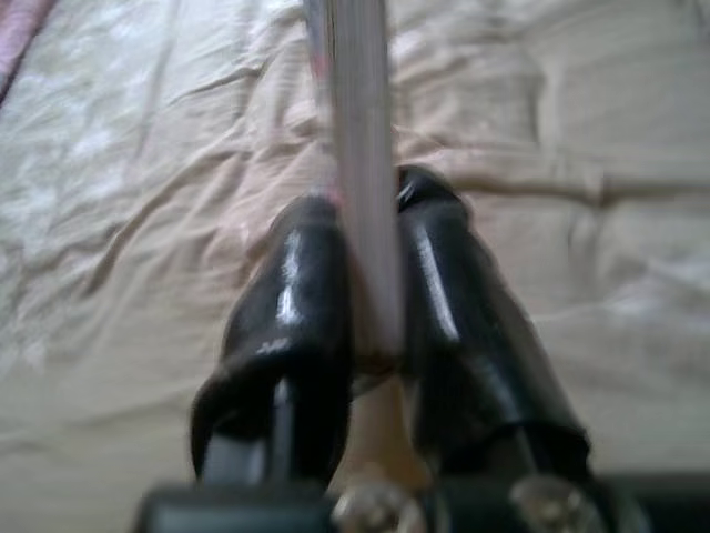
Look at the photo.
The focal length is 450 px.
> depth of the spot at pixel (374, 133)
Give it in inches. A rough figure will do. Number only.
3
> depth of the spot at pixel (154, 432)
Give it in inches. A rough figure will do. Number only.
13
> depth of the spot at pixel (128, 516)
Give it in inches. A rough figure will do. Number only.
12
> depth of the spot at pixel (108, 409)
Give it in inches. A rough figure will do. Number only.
14
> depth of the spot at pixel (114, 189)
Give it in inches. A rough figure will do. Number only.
20
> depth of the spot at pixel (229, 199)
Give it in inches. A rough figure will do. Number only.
17
